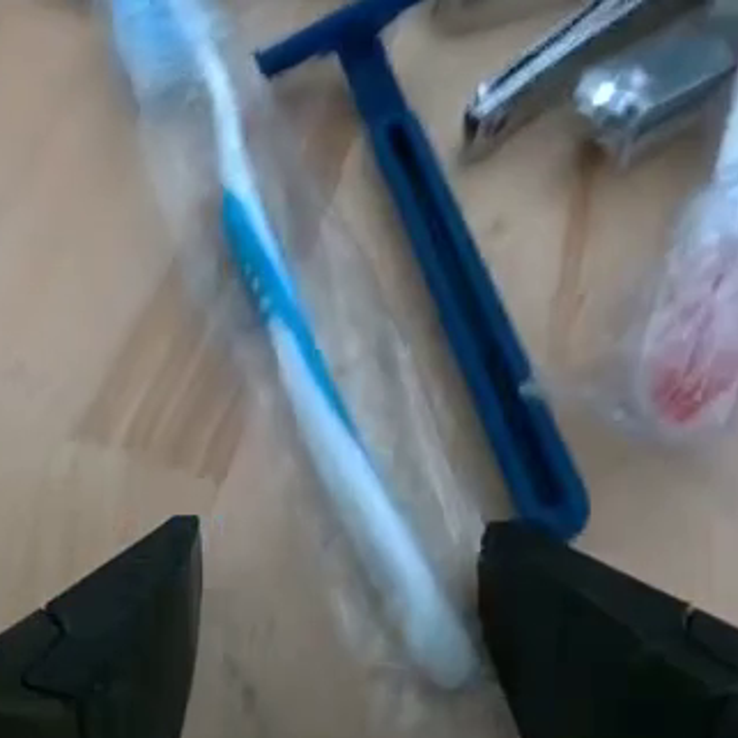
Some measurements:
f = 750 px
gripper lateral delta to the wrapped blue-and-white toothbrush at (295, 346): left: 0.2 inches
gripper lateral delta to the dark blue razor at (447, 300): right: 0.8 inches
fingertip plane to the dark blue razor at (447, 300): 1.1 inches
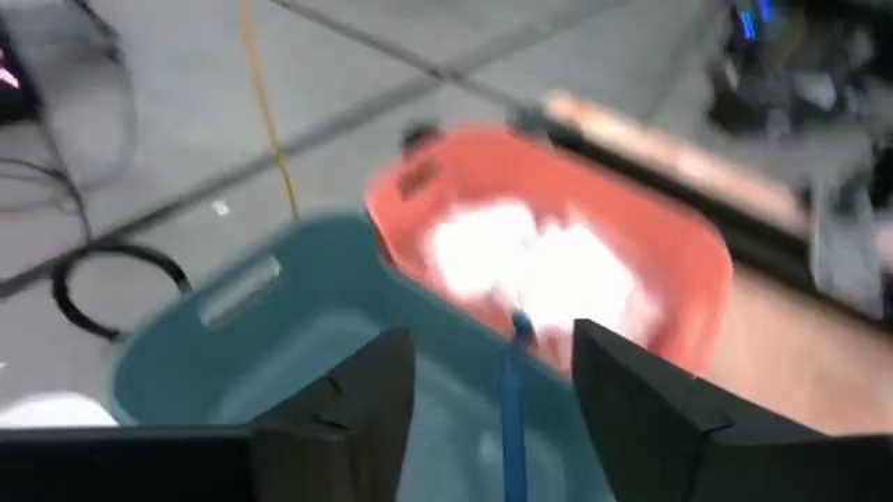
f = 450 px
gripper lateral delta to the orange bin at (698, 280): right: 5.5 inches
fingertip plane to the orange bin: 6.1 inches
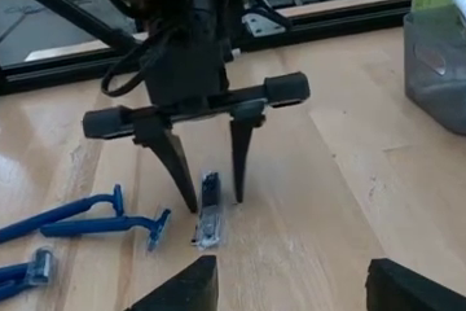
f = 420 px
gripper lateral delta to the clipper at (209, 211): left: 1.8 inches
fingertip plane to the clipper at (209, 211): 9.3 inches
